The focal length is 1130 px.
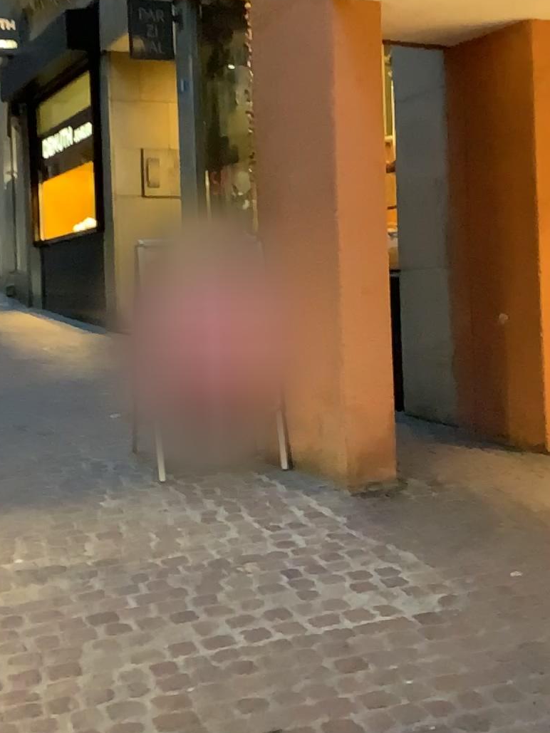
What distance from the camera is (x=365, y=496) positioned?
16.2 feet

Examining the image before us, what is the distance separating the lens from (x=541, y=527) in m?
4.37

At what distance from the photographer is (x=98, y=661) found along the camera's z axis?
3.21 meters

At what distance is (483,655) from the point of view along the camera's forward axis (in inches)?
128

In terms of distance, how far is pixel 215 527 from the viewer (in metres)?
4.48

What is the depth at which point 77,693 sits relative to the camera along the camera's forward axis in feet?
9.89

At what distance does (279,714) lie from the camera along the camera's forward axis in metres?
2.89

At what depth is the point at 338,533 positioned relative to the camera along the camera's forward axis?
173 inches
